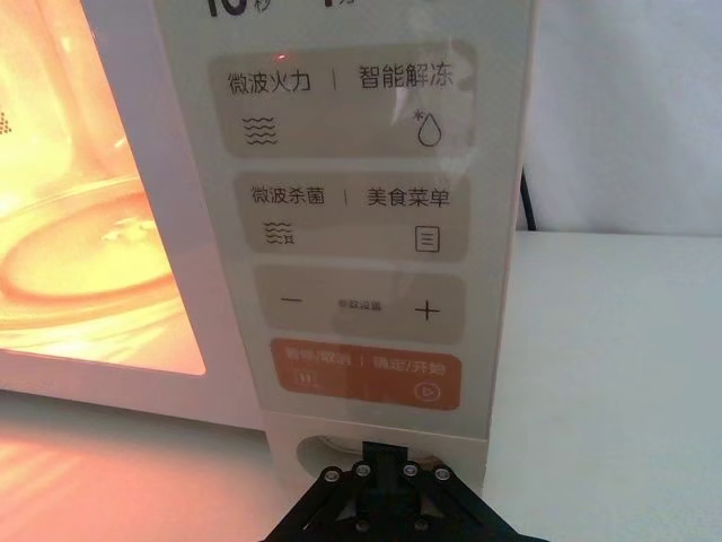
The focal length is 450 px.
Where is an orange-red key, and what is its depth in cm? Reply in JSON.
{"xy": [364, 376], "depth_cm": 13.8}
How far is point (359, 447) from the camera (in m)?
0.161
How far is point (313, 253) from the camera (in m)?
0.119
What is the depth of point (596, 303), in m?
0.313
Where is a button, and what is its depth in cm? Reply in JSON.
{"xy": [323, 449], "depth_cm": 16.7}
